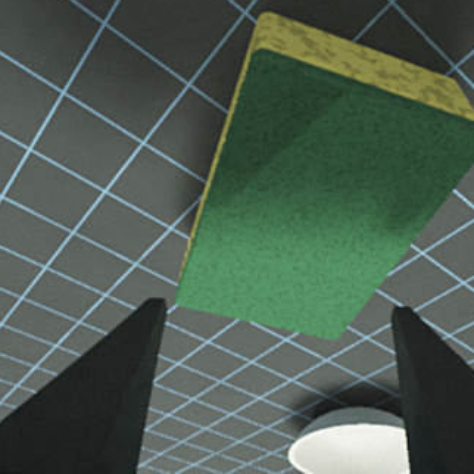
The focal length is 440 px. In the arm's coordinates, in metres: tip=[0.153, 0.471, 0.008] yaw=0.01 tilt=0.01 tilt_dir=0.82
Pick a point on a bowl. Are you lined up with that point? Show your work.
Bowl: at (352, 443)
Spot straight below the gripper: (280, 254)
Gap right in the picture ≈ 0.051 m
Gap up in the picture ≈ -0.210 m
Picture right, in the arm's axes = (cos(yaw), sin(yaw)) = (cos(0.01), sin(0.01)) = (1.000, 0.010)
Picture up, in the arm's axes = (-sin(yaw), cos(yaw)) = (-0.010, 1.000)
Move = gap right * picture right + gap up * picture up = 0.051 * (1.000, 0.010) + (-0.210) * (-0.010, 1.000) = (0.053, -0.209) m
New position = tip + move = (0.153, 0.471) + (0.053, -0.209) = (0.206, 0.262) m
Length of the move = sqrt(0.053^2 + (-0.209)^2) = 0.216 m
Lined up (within 0.02 m)? 0.216 >= 0.02, so no
